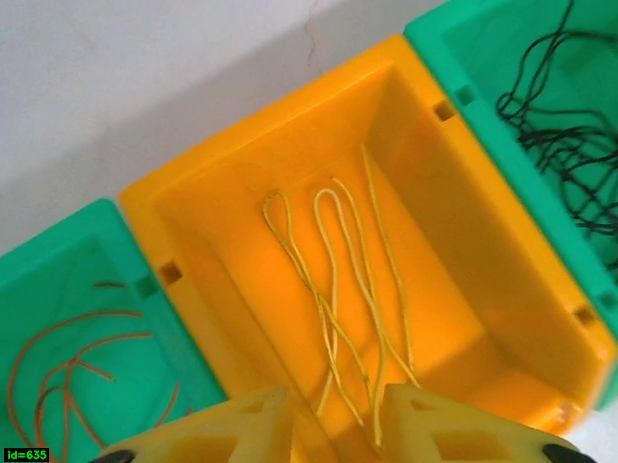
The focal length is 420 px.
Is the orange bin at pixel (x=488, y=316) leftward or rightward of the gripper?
The orange bin at pixel (x=488, y=316)? right.
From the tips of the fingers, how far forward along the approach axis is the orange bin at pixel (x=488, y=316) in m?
Close to 0.101m.
